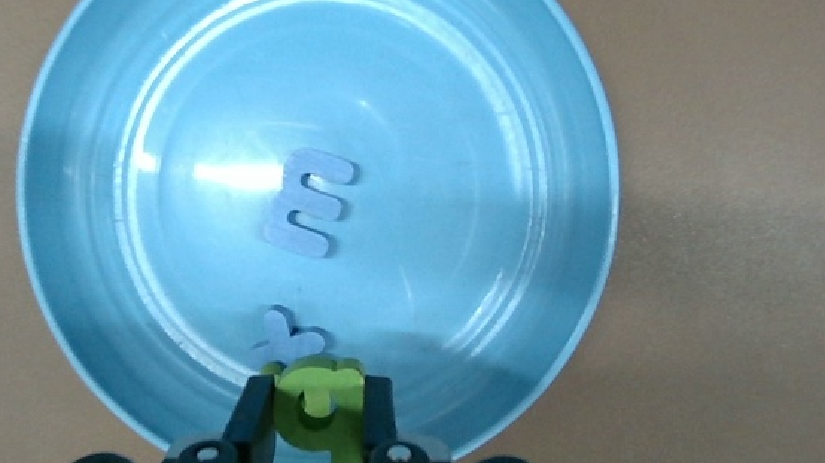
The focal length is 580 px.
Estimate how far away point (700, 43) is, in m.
0.202
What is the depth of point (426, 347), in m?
0.206
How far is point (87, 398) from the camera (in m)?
0.225
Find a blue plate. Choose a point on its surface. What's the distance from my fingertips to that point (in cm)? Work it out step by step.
Where the fingertips would meet: at (317, 431), depth ≈ 16.4 cm
Blue plate: at (320, 109), depth ≈ 21.0 cm
Ahead = object depth − fingertip depth = 21.0 − 16.4 = 4.6 cm
Right of the fingertips ≈ -0.1 cm
Down from the fingertips ≈ -10.0 cm
Total distance = √(ahead² + right² + down²) = √(4.6² + (-0.1)² + (-10.0)²) = 11.0 cm
